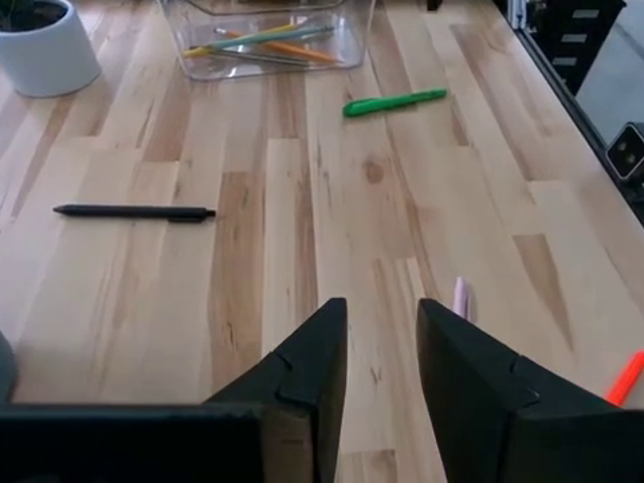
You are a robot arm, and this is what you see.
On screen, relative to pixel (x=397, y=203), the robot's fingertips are lower.
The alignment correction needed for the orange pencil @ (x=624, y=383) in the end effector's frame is 7.4 inches to the right and 5.7 inches down.
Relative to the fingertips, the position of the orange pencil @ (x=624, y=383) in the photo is lower.
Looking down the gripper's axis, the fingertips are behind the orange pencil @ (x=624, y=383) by 6.4 inches.
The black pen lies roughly 13.3 inches from the fingertips.
